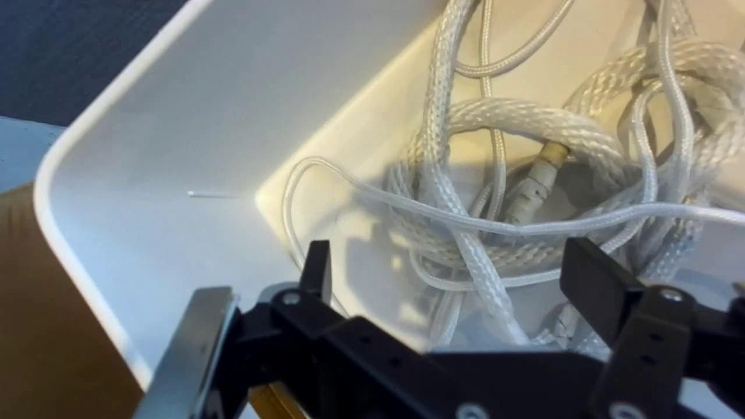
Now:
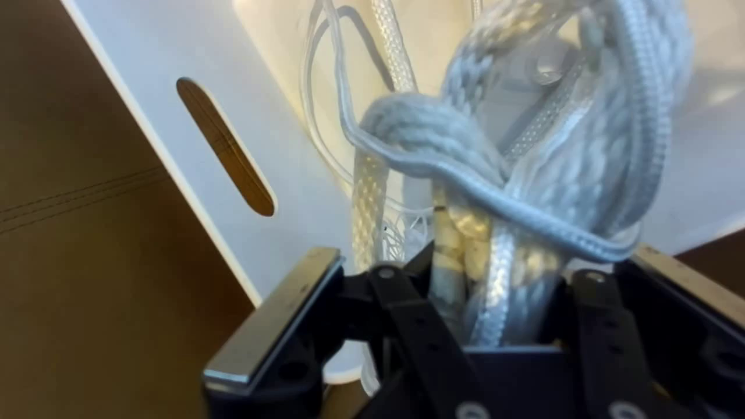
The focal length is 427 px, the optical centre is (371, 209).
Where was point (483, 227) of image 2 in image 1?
out of view
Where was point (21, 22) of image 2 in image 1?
[21, 298]
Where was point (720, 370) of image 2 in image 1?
on the gripper
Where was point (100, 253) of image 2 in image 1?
out of view
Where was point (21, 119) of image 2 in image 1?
out of view
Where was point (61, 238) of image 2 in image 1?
out of view
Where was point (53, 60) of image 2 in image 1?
[60, 338]
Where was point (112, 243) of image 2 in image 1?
out of view
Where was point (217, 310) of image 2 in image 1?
out of view
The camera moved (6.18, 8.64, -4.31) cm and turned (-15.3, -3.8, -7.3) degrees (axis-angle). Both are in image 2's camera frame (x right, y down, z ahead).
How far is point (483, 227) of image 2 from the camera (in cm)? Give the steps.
Match in image 1: out of view, so can't triangulate
Depth by eye ≈ 12.5 cm
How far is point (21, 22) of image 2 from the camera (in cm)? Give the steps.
Match in image 1: (21, 298)
Lens distortion: small
Without the rotation = (21, 298) rotated by (15.3, 3.8, 7.3) degrees = (67, 141)
Shift in y = 141 - 22 = 119 px
Pixels from centre = 141 - 209 = -68 px
Depth = (focal length * move down - pixels from centre * move ahead) / shift = (427 * 8.64 - (-68) * (-4.31)) / 119 = (3689.28 - 293.08) / 119 = 3396.2 / 119 = 28.5 cm
